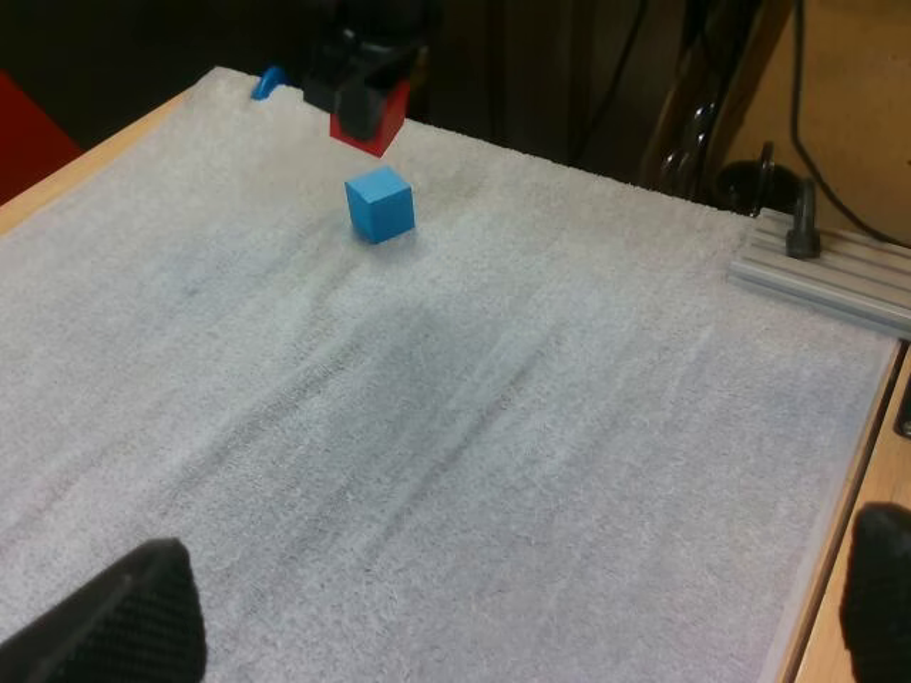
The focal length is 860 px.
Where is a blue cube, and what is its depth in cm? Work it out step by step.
Position in the image: (380, 205)
Opposite edges: (369, 172), (393, 236)
Size in pixels = √((393 − 369)² + (236 − 172)²) = 68 px
Actual size ≈ 4.6 cm
Depth = focal length × actual size ÷ size in pixels = 860 × 4.6 ÷ 68 = 58.2 cm
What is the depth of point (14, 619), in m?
0.39
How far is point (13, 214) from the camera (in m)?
0.59
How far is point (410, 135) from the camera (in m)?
0.68
